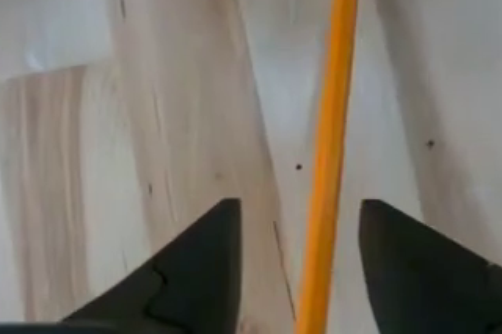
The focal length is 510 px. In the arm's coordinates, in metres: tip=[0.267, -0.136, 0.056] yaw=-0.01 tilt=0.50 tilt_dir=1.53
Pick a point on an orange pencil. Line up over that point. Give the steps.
Orange pencil: pixel (327, 149)
Spot straight below the gripper: (286, 217)
Error right in the picture ≈ 0.013 m
Error up in the picture ≈ 0.021 m
Picture right, in the arm's axes = (cos(yaw), sin(yaw)) = (cos(-0.01), sin(-0.01)) = (1.000, -0.010)
Picture up, in the arm's axes = (-sin(yaw), cos(yaw)) = (0.010, 1.000)
Move = error right × picture right + error up × picture up = 0.013 × (1.000, -0.010) + 0.021 × (0.010, 1.000) = (0.013, 0.021) m
Goal = tip + move = (0.267, -0.136) + (0.013, 0.021) = (0.280, -0.115) m
Distance to move = √(0.013² + 0.021²) = 0.025 m
Lined up before the move (within 0.02 m)? 0.025 ≥ 0.02, so no
